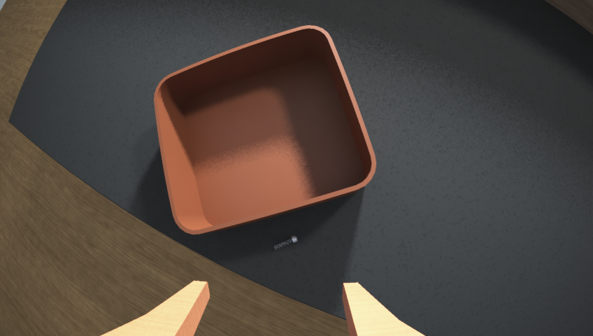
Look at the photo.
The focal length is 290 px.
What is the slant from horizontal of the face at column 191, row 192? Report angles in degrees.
about 90 deg
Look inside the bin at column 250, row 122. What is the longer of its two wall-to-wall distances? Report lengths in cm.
about 23.5 cm
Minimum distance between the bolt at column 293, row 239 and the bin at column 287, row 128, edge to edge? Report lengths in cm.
about 3.2 cm
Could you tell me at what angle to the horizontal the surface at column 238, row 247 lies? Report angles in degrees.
about 0 deg
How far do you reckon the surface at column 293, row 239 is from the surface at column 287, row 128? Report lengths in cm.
about 15.3 cm
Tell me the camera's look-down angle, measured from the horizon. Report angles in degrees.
about 79 deg
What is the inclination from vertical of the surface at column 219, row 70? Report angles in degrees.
about 0 deg
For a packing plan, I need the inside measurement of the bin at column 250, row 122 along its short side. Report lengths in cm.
about 20.4 cm
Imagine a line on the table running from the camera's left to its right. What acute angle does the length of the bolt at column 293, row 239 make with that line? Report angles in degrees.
about 25 deg
